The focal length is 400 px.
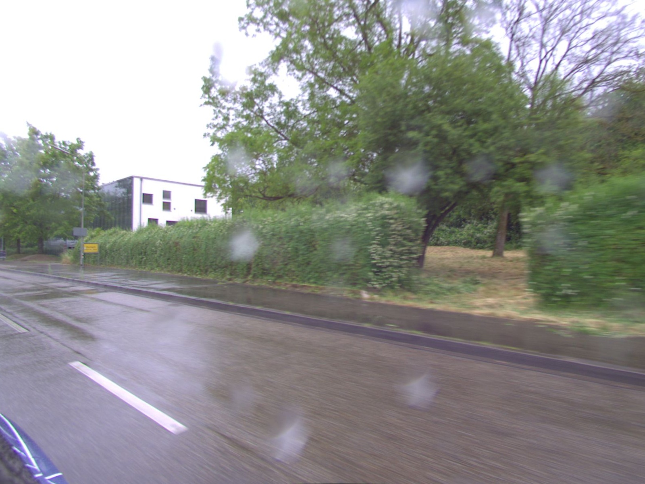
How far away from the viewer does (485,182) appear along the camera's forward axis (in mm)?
14541

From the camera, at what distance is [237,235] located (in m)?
15.3

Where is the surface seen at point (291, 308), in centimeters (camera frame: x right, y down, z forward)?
(-96, 203, 1263)

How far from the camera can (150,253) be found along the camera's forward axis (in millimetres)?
22550

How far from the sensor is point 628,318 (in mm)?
6379

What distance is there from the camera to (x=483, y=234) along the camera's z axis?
40.9 m

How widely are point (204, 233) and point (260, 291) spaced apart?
5.77 m

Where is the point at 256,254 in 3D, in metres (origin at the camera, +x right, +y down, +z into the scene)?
(-2.25, 0.41, 14.07)

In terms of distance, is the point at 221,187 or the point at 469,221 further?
the point at 221,187

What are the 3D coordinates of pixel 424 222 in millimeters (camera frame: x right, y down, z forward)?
(2707, -498, 10500)

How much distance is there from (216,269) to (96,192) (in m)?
44.3

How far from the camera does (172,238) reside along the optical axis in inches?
814

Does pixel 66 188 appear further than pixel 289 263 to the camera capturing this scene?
Yes

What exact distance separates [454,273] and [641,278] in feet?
34.2

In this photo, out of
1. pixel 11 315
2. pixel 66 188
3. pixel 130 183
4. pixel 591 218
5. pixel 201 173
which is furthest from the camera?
pixel 130 183

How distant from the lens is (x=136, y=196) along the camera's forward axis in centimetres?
5144

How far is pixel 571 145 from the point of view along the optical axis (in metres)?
12.8

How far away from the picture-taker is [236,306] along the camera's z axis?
48.9 feet

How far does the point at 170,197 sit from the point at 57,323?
1924 inches

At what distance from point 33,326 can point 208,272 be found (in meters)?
8.78

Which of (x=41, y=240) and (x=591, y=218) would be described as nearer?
(x=591, y=218)

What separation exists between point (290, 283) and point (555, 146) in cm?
989

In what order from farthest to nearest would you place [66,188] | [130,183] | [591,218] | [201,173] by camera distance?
[130,183]
[66,188]
[201,173]
[591,218]
